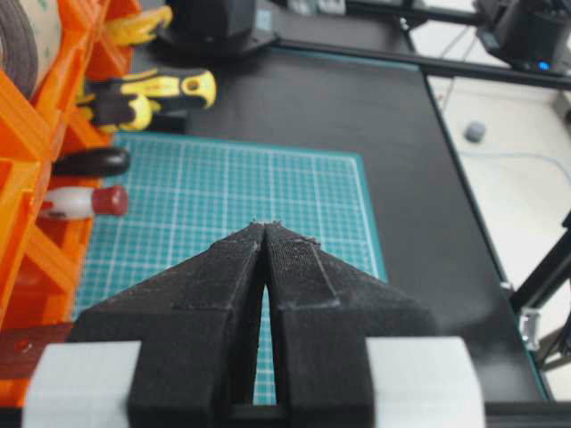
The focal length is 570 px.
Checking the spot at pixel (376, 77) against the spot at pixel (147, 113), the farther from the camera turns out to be the spot at pixel (376, 77).
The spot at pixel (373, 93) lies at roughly 75.7 cm from the camera.
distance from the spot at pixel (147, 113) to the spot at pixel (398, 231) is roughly 30.8 cm
